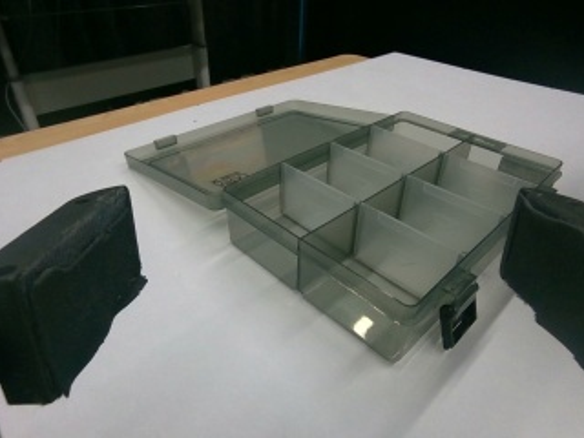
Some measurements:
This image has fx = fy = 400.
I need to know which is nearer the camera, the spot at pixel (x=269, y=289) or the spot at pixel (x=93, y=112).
spot at pixel (x=269, y=289)

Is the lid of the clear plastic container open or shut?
The lid is open.

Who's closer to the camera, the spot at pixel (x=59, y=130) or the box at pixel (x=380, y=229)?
box at pixel (x=380, y=229)

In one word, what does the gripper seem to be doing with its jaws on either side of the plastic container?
Reaching

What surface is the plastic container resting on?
A white-covered table

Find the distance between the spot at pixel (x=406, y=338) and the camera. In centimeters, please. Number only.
17.5

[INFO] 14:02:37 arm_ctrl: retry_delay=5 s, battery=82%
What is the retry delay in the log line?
5 s

